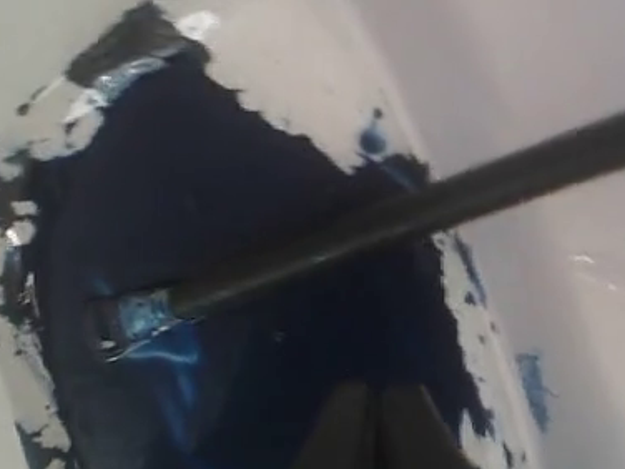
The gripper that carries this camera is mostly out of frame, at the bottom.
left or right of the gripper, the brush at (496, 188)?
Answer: right
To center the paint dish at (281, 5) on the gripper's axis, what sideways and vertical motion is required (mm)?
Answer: left: 22 millimetres, up: 52 millimetres
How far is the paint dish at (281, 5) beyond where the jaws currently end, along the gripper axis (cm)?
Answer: roughly 12.8 centimetres
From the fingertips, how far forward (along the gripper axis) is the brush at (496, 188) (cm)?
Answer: roughly 9.6 centimetres
